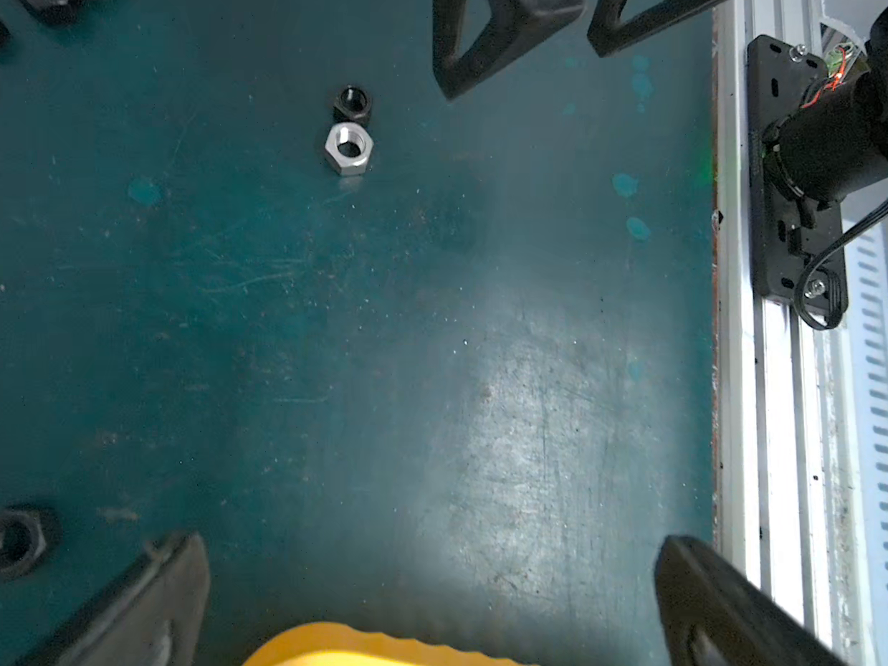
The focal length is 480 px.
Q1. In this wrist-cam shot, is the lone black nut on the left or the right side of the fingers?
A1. left

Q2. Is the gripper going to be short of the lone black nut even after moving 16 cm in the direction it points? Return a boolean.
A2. false

